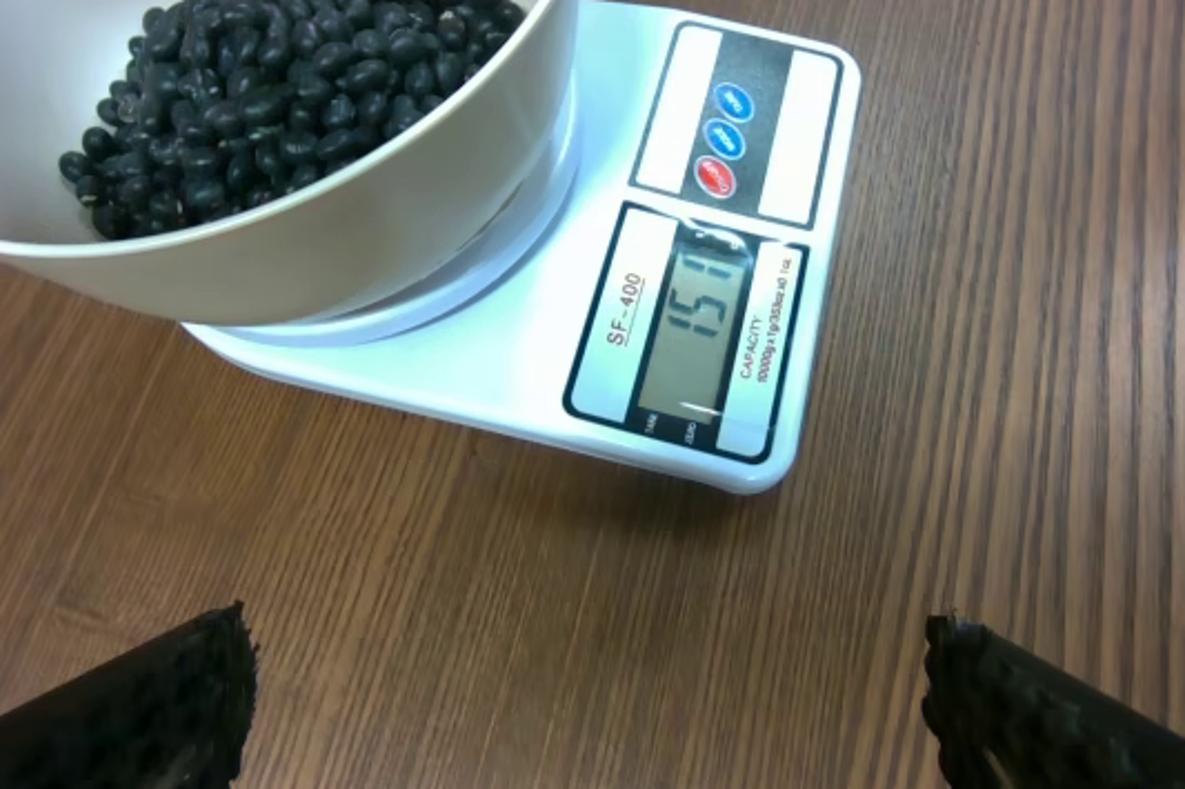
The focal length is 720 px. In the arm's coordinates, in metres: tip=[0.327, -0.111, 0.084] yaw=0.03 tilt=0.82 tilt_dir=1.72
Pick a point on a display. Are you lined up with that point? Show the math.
Display: pixel (681, 387)
Where the gripper would land if lowered straight down: (652, 661)
Offset right in the image ≈ 0.009 m
Offset up in the image ≈ 0.069 m
Image right, in the arm's axes = (cos(yaw), sin(yaw)) = (cos(0.03), sin(0.03)) = (1.000, 0.030)
Image up, in the arm's axes = (-sin(yaw), cos(yaw)) = (-0.030, 1.000)
Move = offset right × image right + offset up × image up = 0.009 × (1.000, 0.030) + 0.069 × (-0.030, 1.000) = (0.007, 0.069) m
Target = tip + move = (0.327, -0.111) + (0.007, 0.069) = (0.334, -0.042) m
Length of the move = √(0.007² + 0.069²) = 0.069 m
Lined up (within 0.02 m)? 0.069 ≥ 0.02, so no
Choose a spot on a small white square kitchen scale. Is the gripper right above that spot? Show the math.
Small white square kitchen scale: pixel (608, 334)
Where the gripper would land if lowered straight down: (652, 661)
Offset right in the image ≈ -0.010 m
Offset up in the image ≈ 0.084 m
Image right, in the arm's axes = (cos(yaw), sin(yaw)) = (cos(0.03), sin(0.03)) = (1.000, 0.030)
Image up, in the arm's axes = (-sin(yaw), cos(yaw)) = (-0.030, 1.000)
Move = offset right × image right + offset up × image up = -0.010 × (1.000, 0.030) + 0.084 × (-0.030, 1.000) = (-0.013, 0.084) m
Target = tip + move = (0.327, -0.111) + (-0.013, 0.084) = (0.314, -0.027) m
Length of the move = √((-0.013)² + 0.084²) = 0.085 m
Lined up (within 0.02 m)? 0.085 ≥ 0.02, so no
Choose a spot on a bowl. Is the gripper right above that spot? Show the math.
Bowl: pixel (10, 65)
Where the gripper would land if lowered straight down: (652, 661)
Offset right in the image ≈ -0.166 m
Offset up in the image ≈ 0.147 m
Image right, in the arm's axes = (cos(yaw), sin(yaw)) = (cos(0.03), sin(0.03)) = (1.000, 0.030)
Image up, in the arm's axes = (-sin(yaw), cos(yaw)) = (-0.030, 1.000)
Move = offset right × image right + offset up × image up = -0.166 × (1.000, 0.030) + 0.147 × (-0.030, 1.000) = (-0.170, 0.142) m
Target = tip + move = (0.327, -0.111) + (-0.170, 0.142) = (0.157, 0.031) m
Length of the move = √((-0.170)² + 0.142²) = 0.222 m
Lined up (within 0.02 m)? 0.222 ≥ 0.02, so no
